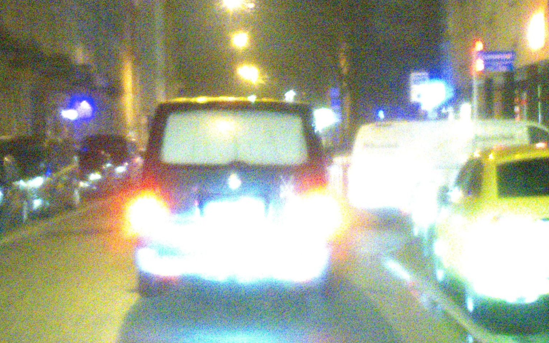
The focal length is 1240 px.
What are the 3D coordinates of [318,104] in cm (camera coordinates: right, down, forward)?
(39, -60, 1103)

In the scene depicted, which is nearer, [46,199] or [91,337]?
[91,337]

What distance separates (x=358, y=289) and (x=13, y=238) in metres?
10.7

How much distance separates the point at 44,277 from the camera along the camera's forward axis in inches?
560

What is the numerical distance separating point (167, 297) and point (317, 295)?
1360 mm

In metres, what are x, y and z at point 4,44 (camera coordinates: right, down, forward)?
(-8.46, -3.95, 38.68)

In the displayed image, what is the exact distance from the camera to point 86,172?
35871 millimetres

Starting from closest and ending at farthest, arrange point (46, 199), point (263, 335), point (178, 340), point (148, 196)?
point (178, 340) → point (263, 335) → point (148, 196) → point (46, 199)

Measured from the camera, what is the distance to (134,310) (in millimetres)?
11194

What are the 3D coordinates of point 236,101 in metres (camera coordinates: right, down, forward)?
(-0.34, -0.63, 11.10)

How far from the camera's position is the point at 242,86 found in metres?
11.1

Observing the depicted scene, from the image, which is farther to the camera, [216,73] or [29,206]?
[29,206]

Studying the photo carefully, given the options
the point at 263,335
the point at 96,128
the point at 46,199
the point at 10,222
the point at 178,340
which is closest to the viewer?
the point at 178,340

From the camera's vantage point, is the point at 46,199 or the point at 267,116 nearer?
the point at 267,116

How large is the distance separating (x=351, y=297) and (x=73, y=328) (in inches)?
126

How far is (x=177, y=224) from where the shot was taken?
35.9 feet

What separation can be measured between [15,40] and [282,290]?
98.2ft

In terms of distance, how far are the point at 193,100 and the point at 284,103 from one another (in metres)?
0.81

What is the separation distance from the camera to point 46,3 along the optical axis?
5127cm

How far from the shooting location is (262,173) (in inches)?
432

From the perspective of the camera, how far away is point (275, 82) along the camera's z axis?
35.9ft

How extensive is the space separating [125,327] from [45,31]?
42.4 metres

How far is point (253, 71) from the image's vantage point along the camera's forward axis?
1095cm
